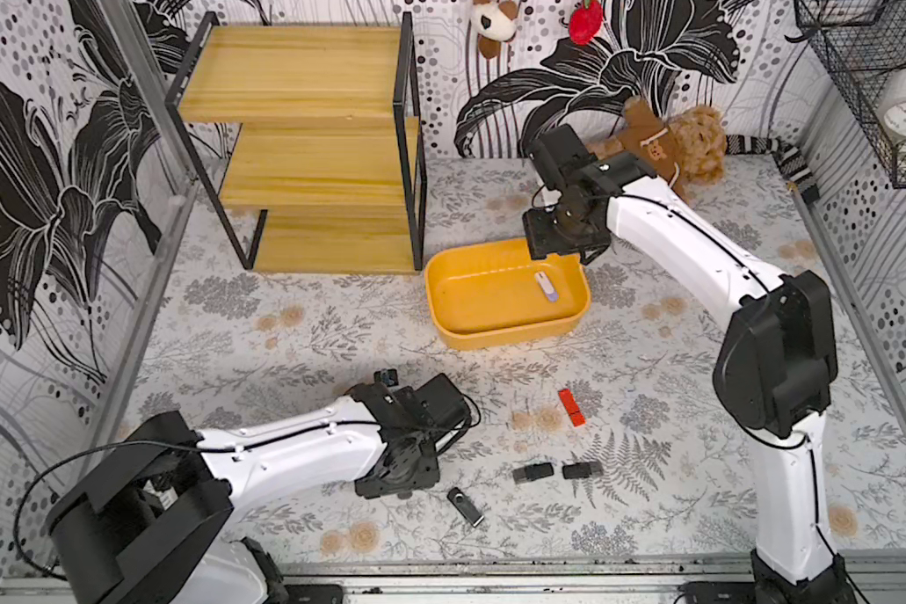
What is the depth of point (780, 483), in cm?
60.1
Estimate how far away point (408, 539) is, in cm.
81.6
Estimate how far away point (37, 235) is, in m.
0.845
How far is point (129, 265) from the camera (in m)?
1.077
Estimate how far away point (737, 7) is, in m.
1.039
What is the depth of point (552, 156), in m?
0.764
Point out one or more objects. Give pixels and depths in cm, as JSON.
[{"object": "black silver swivel usb drive", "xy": [470, 513], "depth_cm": 82.8}, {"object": "black usb drive clear cap", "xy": [520, 476], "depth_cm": 86.1}, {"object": "hanging brown white plush", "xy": [494, 23], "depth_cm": 96.3}, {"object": "striped black white object", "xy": [790, 159], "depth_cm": 123.1}, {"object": "wooden shelf with black frame", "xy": [329, 118], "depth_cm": 80.7}, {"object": "hanging red plush", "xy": [586, 20], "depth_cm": 96.3}]
